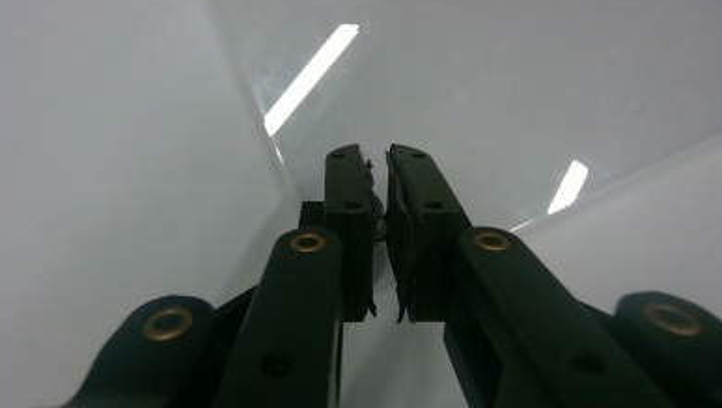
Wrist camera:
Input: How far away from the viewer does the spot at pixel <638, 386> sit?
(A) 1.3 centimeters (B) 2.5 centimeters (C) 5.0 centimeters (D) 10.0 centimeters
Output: (C) 5.0 centimeters
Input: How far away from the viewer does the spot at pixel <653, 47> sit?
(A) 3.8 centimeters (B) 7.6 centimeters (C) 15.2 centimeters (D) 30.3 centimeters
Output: (C) 15.2 centimeters
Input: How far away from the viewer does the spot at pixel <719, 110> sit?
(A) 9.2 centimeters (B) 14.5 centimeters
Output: (B) 14.5 centimeters
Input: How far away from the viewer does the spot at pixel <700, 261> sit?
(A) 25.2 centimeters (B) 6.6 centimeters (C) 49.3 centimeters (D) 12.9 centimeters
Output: (D) 12.9 centimeters
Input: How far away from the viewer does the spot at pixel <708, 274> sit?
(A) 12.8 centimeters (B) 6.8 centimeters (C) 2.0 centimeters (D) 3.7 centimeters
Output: (A) 12.8 centimeters
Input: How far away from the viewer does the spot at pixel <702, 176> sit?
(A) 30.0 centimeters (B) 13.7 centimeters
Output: (B) 13.7 centimeters
